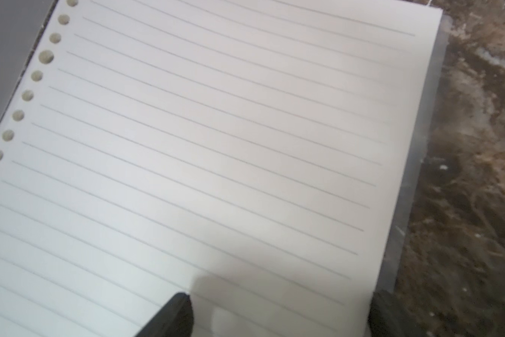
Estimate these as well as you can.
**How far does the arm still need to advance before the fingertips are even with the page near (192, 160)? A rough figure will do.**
~3 centimeters

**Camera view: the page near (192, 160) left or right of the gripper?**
Left

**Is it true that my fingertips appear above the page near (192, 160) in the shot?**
No

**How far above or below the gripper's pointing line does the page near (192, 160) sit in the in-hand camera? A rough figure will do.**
4 centimeters up

